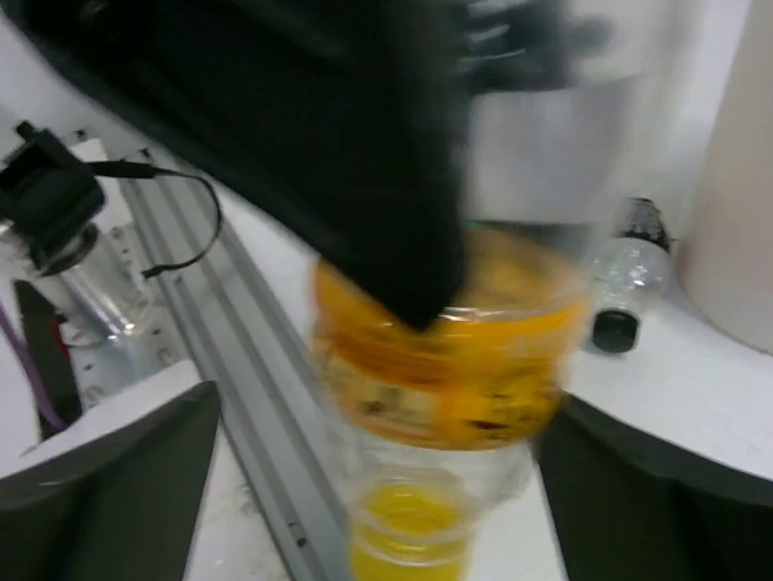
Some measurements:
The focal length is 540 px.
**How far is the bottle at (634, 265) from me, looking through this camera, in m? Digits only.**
0.373

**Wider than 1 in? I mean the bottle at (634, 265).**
Yes.

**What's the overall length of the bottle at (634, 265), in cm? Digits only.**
10.5

